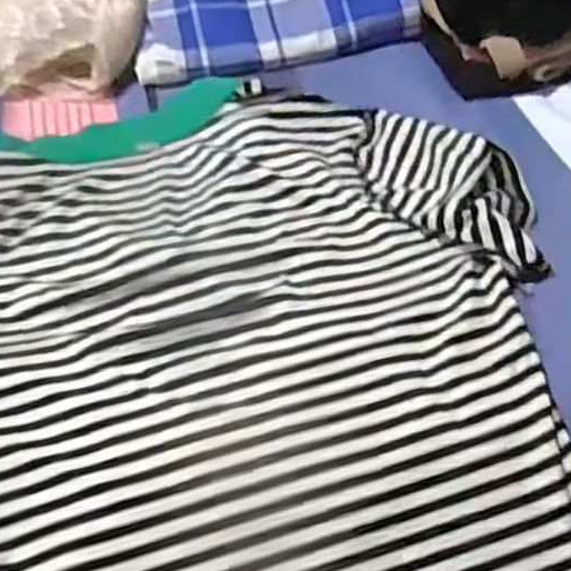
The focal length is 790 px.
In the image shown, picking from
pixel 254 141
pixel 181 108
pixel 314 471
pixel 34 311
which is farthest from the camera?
pixel 181 108

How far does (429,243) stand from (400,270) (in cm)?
3.2

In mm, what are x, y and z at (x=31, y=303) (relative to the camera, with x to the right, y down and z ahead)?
(-173, 13, 550)

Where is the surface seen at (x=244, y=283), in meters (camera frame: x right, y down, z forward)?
(-0.028, -0.001, 0.552)

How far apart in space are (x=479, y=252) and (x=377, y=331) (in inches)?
3.69

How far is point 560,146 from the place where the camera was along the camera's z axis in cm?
64.2

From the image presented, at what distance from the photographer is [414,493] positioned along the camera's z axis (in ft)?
1.570

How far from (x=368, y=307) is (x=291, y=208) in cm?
11.1

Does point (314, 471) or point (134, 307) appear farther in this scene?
point (134, 307)

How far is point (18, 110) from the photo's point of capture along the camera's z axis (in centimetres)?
72.0

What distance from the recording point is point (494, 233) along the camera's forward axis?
55.0cm

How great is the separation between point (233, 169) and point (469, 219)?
0.191m

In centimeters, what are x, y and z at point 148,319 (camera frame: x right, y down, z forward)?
(-9.3, 2.3, 53.9)

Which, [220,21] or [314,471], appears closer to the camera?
[314,471]

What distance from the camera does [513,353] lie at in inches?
19.31

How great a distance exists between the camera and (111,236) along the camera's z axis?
0.601 m

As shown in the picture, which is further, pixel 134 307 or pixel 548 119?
pixel 548 119

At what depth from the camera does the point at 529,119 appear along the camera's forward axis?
0.673 metres

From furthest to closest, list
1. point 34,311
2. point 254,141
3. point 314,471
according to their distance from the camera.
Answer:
point 254,141 > point 34,311 > point 314,471

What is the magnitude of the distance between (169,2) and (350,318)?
39.4 centimetres

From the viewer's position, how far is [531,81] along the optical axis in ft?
2.249

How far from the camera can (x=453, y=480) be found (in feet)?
1.560

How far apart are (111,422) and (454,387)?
0.213 metres
